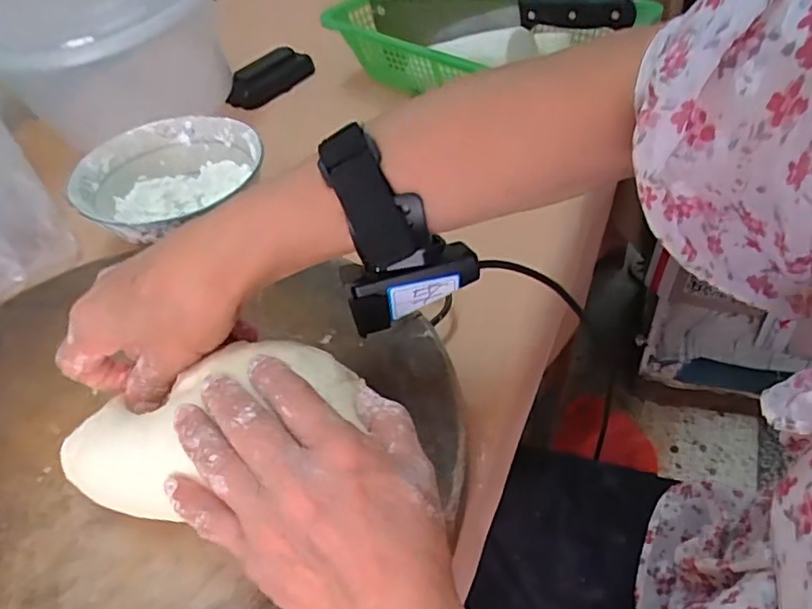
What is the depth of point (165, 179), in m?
0.472
